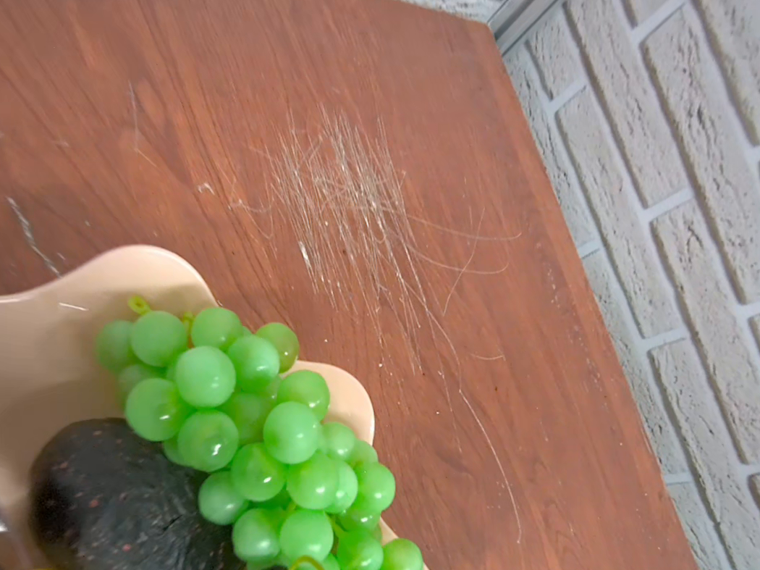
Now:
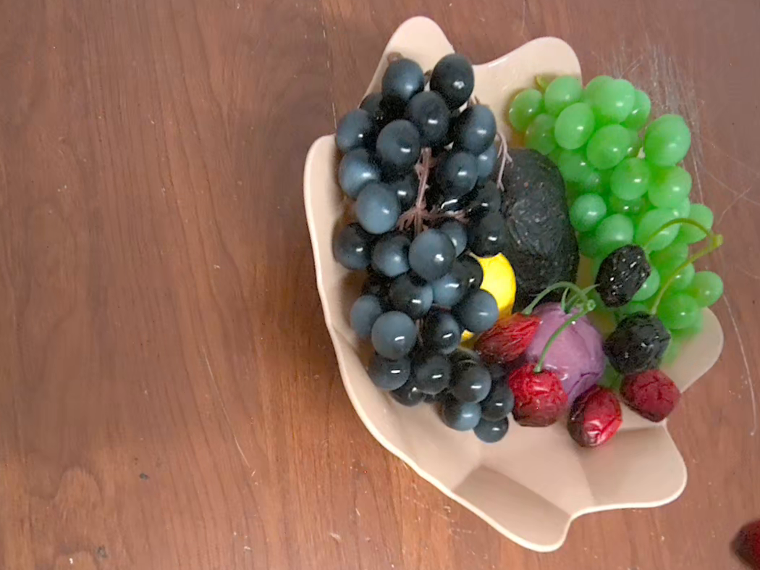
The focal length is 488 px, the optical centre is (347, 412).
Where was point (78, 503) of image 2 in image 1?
out of view
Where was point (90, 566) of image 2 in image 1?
out of view
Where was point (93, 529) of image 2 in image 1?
out of view
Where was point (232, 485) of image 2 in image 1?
out of view
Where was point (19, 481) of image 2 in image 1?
out of view
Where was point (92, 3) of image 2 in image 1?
out of view
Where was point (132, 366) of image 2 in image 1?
out of view
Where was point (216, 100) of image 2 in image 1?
out of view
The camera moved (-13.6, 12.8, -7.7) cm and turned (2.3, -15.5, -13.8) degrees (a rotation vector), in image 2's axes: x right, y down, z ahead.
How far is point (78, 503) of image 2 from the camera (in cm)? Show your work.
Match in image 1: out of view, so can't triangulate
Depth ~ 21.2 cm
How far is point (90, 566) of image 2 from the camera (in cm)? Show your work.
Match in image 1: out of view, so can't triangulate
Depth ~ 21.0 cm
